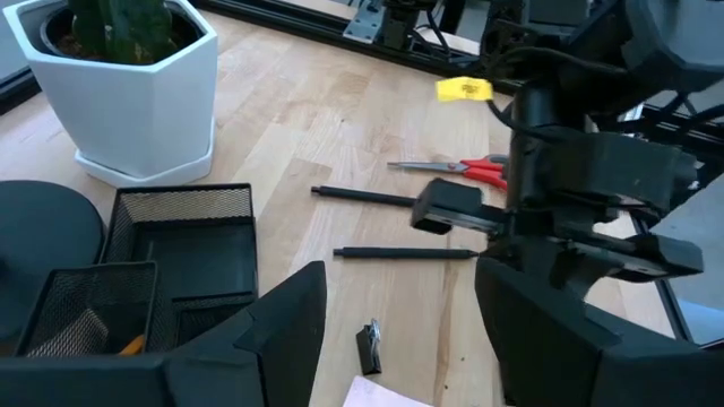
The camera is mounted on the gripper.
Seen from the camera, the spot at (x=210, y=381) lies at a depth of 4 centimeters.
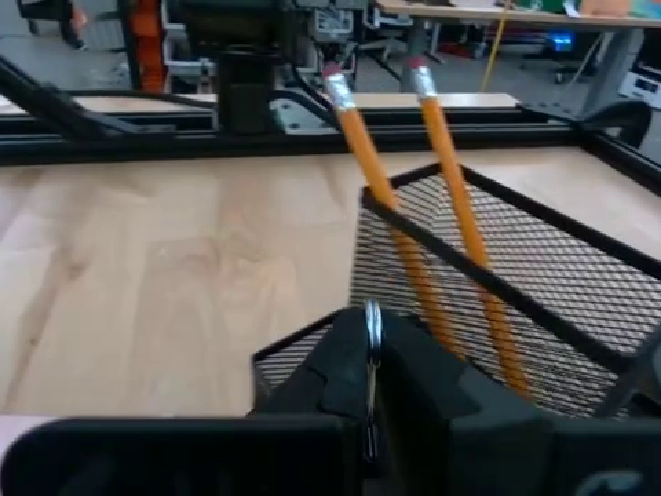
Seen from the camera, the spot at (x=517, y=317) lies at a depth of 13 centimeters.
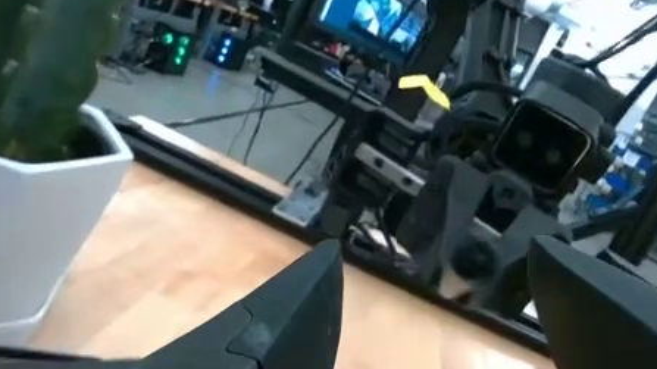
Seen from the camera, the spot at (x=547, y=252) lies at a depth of 9 centimeters.
